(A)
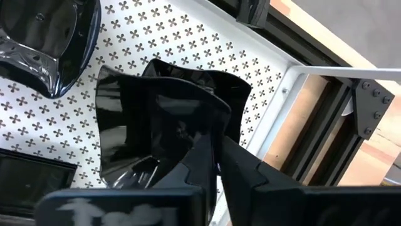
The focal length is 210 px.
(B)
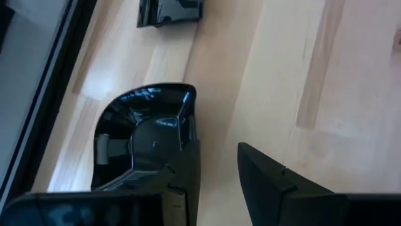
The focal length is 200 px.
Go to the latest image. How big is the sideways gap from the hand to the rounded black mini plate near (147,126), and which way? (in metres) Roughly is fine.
0.05 left

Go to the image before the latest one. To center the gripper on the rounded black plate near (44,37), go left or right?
left

